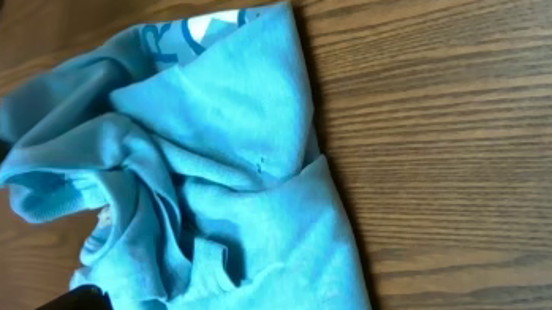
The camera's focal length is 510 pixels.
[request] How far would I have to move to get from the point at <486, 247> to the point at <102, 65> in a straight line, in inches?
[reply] The distance is about 9.7 inches.
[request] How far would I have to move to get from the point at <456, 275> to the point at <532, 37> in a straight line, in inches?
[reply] The distance is about 4.5 inches.
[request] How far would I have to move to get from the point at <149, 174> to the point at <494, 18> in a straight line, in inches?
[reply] The distance is about 8.0 inches.
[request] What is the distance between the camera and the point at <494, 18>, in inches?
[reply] 7.9 inches, roughly.
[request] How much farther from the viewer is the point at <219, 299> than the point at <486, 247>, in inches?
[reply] Something like 3.4 inches.
